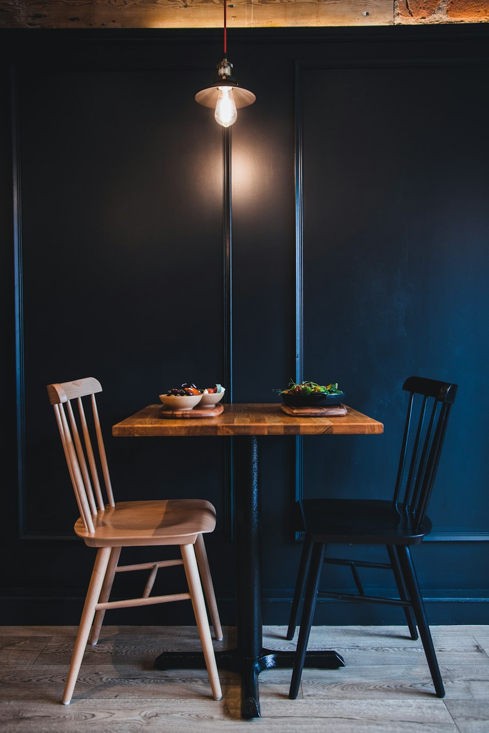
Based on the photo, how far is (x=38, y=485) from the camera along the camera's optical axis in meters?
2.33

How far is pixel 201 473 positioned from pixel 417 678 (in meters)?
1.12

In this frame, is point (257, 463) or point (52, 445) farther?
point (52, 445)

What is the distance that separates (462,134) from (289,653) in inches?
87.2

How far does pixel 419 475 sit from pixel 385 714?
2.48 ft

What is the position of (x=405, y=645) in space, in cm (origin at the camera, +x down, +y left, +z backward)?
(110, -64, -209)

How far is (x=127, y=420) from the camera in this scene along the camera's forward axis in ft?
5.69

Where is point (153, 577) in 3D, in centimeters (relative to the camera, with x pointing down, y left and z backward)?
(82, 35, -206)

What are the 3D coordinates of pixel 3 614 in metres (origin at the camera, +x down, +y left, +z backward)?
(1.07, 1.04, -2.28)

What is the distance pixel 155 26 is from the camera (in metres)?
2.42

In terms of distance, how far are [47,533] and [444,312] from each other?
1984mm

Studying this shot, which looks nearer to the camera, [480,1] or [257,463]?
[257,463]

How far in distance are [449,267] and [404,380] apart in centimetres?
53

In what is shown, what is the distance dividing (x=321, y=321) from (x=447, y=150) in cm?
92

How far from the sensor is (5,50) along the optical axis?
2282 mm

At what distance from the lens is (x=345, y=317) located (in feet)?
7.61

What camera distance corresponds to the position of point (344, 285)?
7.60ft

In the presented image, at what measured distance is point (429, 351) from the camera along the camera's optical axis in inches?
91.3

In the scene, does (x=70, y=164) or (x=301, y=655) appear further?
(x=70, y=164)

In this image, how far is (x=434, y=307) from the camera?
232cm

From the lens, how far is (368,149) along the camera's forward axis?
231 centimetres
